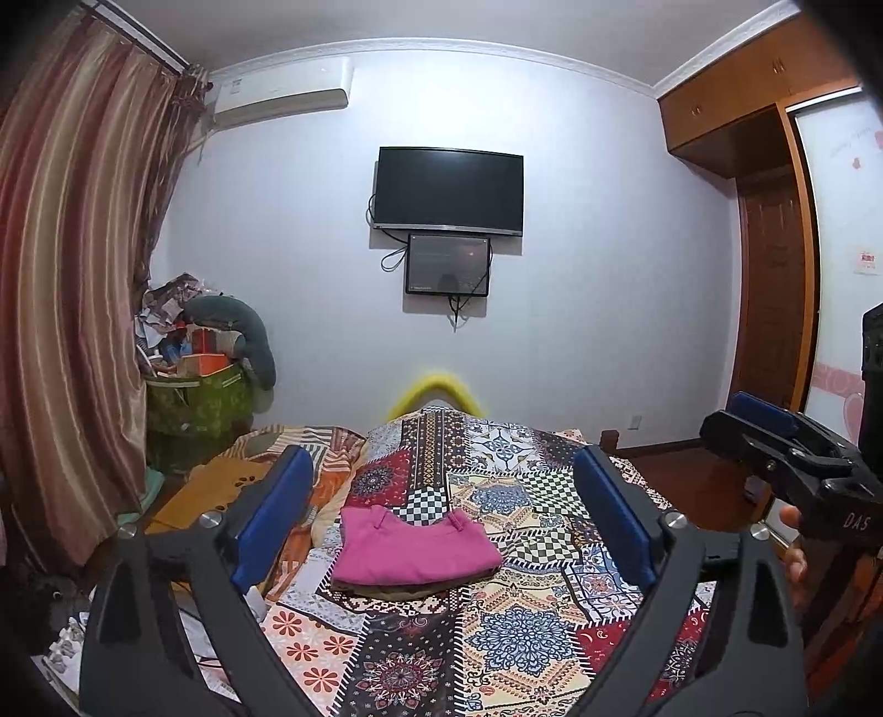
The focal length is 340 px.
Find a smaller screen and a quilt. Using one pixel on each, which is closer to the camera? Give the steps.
Smaller screen: pixel (447, 264), depth: about 156.8 cm
Quilt: pixel (496, 634), depth: about 30.7 cm
Comparison: 30.7 < 156.8
Closer: quilt
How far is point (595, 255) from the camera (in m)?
1.671
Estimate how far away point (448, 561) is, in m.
0.440
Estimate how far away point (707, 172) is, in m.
1.603
